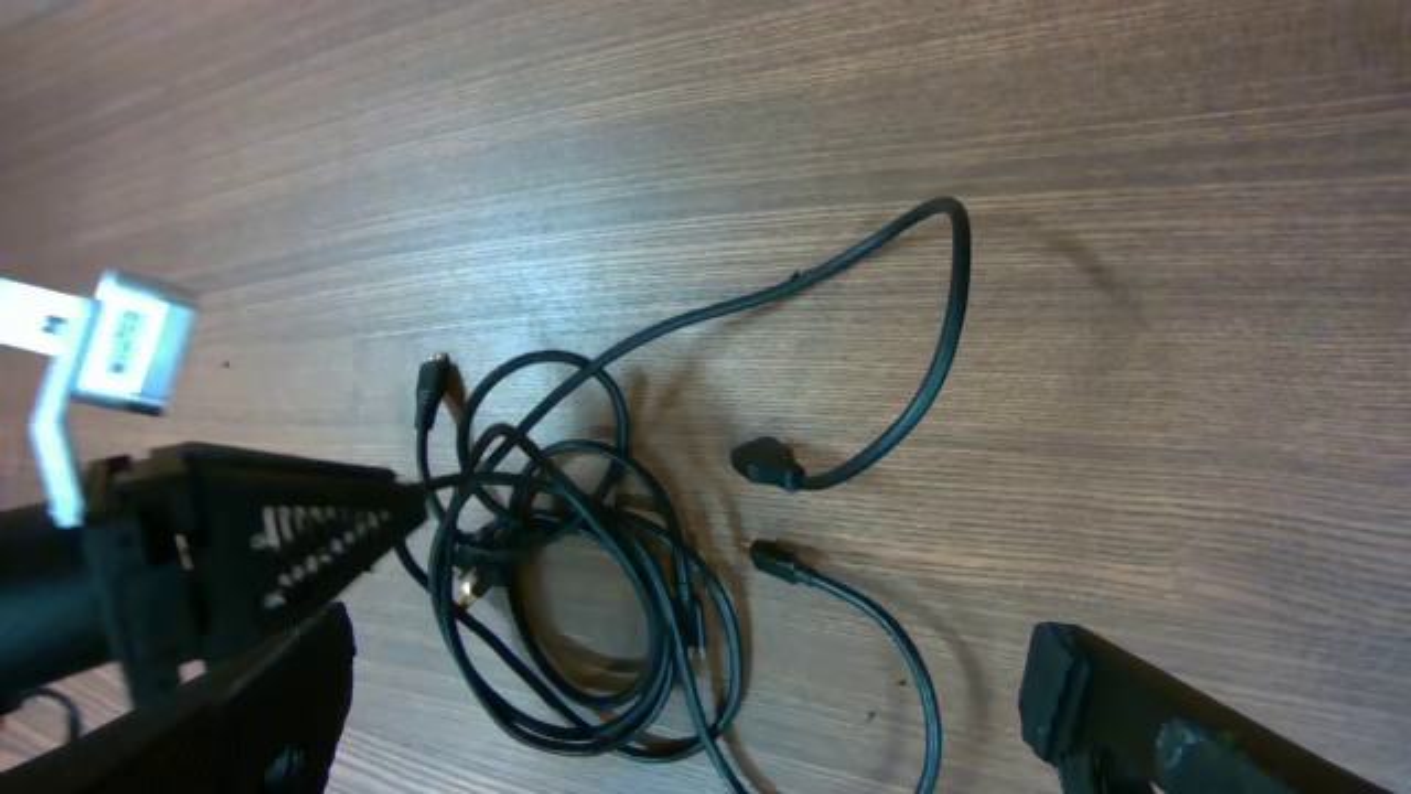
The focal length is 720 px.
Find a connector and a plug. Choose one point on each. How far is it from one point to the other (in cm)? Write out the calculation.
Connector: at (433, 376), depth ≈ 38.1 cm
Plug: at (761, 459), depth ≈ 30.3 cm
Difference in the image plane ≈ 17.2 cm
Depth difference = 38.1 - 30.3 = 7.8 cm
Total distance = √(difference in the image plane² + depth difference²) = √(17.2² + 7.8²) = 18.9 cm
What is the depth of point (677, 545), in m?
0.315
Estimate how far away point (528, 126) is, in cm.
37.2
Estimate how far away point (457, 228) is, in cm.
38.8
